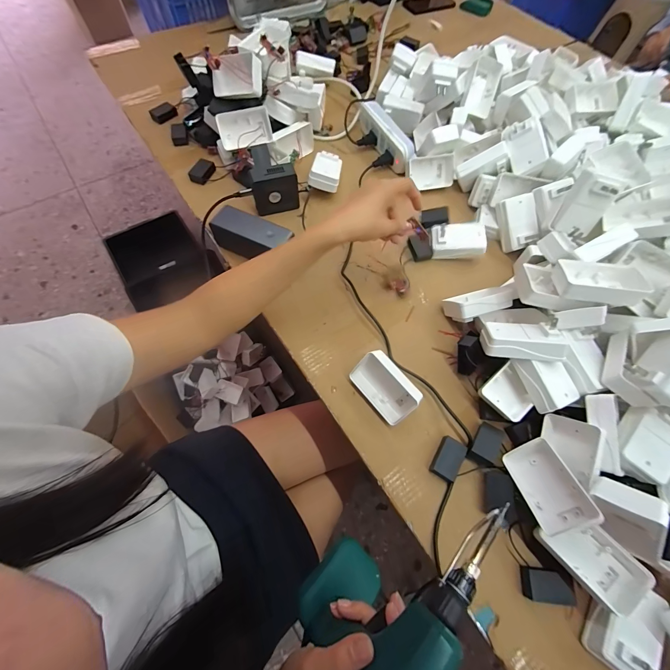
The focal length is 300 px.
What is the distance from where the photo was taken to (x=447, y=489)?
1.220 feet

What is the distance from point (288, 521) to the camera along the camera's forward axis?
1.544 feet

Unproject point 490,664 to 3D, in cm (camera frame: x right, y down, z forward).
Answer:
(41.4, 87.5, 80.0)

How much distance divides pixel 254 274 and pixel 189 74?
0.46 metres

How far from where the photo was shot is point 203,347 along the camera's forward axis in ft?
1.23

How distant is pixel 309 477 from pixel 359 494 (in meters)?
0.55

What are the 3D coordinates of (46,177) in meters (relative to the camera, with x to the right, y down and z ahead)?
(-1.431, -0.781, 1.494)

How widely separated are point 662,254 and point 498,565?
430 millimetres

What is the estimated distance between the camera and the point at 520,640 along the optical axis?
0.32 metres

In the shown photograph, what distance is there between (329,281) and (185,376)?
658mm

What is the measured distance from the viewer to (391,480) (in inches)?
14.63

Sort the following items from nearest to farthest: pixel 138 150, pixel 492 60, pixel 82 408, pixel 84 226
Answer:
1. pixel 82 408
2. pixel 492 60
3. pixel 84 226
4. pixel 138 150

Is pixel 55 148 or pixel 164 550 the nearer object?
pixel 164 550

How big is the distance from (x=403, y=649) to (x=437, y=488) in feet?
0.60

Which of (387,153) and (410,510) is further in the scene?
(387,153)

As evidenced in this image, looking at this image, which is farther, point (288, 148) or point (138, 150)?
point (138, 150)

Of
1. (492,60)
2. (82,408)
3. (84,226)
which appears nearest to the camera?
(82,408)

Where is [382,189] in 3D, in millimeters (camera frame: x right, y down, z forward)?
(61, -185, 382)

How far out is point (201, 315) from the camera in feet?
1.17

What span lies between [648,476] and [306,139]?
737 mm

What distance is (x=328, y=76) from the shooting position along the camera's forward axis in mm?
680

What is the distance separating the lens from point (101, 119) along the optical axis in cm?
162.1

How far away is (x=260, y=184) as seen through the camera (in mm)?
492
